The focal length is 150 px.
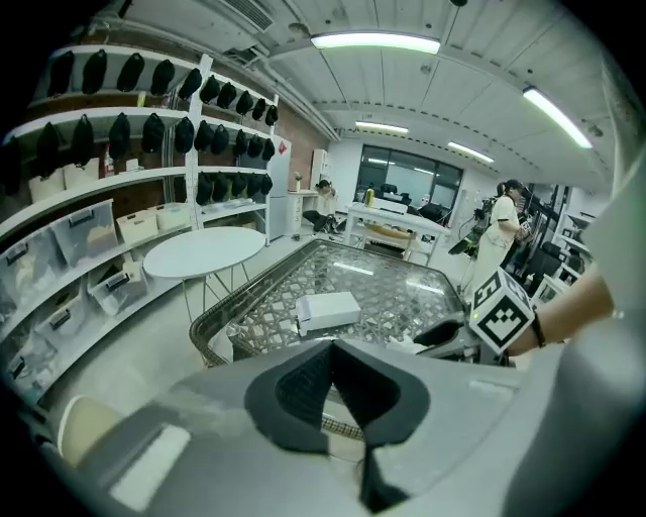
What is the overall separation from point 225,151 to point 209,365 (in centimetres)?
222.8

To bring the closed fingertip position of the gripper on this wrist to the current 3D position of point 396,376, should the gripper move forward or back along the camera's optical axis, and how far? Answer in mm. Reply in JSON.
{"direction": "back", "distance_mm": 49}

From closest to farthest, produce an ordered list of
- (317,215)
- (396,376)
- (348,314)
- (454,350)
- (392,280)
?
1. (396,376)
2. (454,350)
3. (348,314)
4. (392,280)
5. (317,215)

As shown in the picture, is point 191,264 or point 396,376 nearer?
point 396,376

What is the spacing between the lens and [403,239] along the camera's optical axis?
103.5 cm

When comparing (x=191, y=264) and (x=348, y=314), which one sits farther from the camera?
(x=191, y=264)

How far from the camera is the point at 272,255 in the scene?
1.863 metres

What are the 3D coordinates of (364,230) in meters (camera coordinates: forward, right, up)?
(1.139, 0.294, 0.264)

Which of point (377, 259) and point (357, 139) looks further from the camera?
point (357, 139)

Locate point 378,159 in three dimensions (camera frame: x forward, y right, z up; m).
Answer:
(3.876, 1.522, 3.156)

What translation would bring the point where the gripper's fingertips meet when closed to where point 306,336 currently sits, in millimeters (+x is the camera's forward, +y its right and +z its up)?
(171, -48, -87)

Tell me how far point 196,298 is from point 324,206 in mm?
2658

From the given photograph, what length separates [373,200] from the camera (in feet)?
3.726

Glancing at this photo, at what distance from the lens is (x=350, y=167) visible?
4145 mm

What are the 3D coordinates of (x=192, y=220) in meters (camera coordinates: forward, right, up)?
(0.961, -1.071, 0.355)

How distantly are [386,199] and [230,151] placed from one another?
1.995 m

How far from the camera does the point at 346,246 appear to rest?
697mm

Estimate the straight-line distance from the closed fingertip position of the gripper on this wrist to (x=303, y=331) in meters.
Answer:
0.193

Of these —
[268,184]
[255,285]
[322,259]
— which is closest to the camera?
[255,285]

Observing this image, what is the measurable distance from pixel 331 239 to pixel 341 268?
216.9 centimetres

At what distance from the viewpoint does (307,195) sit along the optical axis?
2876 millimetres

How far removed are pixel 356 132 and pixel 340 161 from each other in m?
0.986

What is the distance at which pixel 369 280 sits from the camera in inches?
19.19

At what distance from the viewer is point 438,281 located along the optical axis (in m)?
0.522

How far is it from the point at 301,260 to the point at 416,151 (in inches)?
202.34

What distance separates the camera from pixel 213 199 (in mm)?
1115

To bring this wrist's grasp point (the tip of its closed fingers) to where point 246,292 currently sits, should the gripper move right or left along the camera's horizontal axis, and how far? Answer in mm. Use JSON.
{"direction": "left", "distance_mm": 202}
